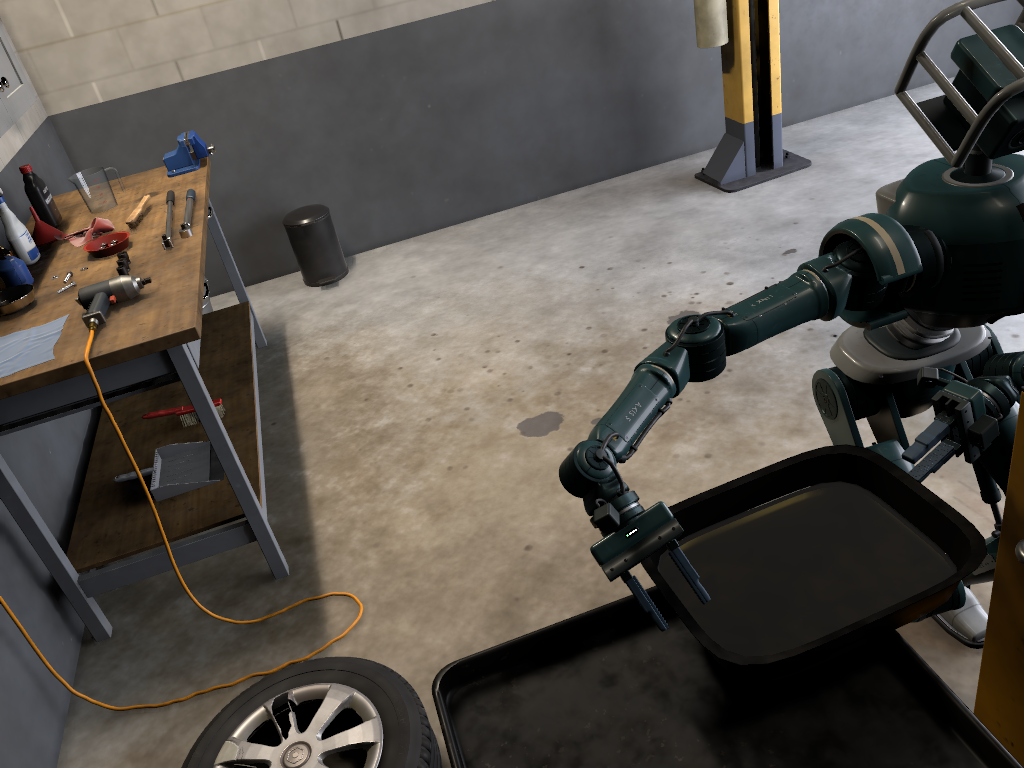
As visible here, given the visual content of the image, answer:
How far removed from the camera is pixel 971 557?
3.450ft

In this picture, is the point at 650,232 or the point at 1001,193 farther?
the point at 650,232

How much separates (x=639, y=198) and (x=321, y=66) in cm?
180.3

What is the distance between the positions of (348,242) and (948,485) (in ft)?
11.010

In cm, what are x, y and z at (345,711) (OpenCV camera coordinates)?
(-42.2, 83.0, 215.9)

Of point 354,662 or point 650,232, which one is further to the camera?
point 650,232

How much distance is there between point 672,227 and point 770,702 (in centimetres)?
346.8

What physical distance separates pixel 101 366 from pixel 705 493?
159.1 cm

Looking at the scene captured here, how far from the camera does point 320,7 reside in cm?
417.1

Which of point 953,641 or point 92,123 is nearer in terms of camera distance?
point 953,641

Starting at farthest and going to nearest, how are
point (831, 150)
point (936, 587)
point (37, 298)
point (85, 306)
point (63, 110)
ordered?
point (831, 150)
point (63, 110)
point (37, 298)
point (85, 306)
point (936, 587)

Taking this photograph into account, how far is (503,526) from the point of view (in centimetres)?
265.0

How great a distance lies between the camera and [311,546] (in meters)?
2.748

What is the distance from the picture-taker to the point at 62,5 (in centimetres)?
386.9

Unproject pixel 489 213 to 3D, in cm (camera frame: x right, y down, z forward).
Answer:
(-13.0, -98.4, 491.8)

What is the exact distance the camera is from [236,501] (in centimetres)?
261.1

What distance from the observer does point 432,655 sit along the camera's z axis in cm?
227.5

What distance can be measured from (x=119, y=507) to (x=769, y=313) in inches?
87.44

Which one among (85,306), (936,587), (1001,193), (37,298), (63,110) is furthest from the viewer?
(63,110)

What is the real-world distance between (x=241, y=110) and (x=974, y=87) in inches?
148.41

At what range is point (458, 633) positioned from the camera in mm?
2321

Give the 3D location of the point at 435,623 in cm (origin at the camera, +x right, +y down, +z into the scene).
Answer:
(-21.3, 66.5, 236.8)

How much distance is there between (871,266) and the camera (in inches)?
51.66
